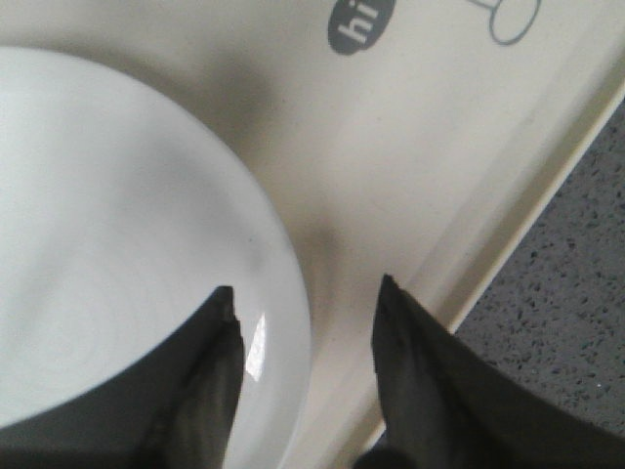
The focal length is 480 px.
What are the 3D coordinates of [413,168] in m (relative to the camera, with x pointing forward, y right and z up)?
(0.169, 0.035, 0.016)

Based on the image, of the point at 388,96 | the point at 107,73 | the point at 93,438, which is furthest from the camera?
the point at 388,96

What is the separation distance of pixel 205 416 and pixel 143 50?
12.5 cm

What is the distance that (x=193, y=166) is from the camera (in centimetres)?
16.4

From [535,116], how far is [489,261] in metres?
0.05

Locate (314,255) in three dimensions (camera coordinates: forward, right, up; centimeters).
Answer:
(17.2, 0.1, -1.5)

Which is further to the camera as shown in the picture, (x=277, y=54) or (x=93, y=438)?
(x=277, y=54)

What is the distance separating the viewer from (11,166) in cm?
16.5

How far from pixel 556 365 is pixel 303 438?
0.320ft

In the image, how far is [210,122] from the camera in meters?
0.17

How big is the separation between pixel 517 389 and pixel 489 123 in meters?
0.11

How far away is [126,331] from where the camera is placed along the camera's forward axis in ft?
0.57

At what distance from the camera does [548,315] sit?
6.97 inches

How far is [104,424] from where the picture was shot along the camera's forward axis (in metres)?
0.06

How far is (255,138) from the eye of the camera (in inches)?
6.54

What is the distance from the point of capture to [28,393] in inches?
6.89

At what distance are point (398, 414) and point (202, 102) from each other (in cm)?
11.6

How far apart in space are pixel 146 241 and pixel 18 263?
0.05 meters

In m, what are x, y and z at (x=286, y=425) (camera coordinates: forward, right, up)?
(0.163, -0.009, -0.072)

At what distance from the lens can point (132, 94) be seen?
0.15m

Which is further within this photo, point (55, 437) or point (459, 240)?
point (459, 240)

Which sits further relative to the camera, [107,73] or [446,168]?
[446,168]

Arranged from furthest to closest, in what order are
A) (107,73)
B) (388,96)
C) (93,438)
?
1. (388,96)
2. (107,73)
3. (93,438)
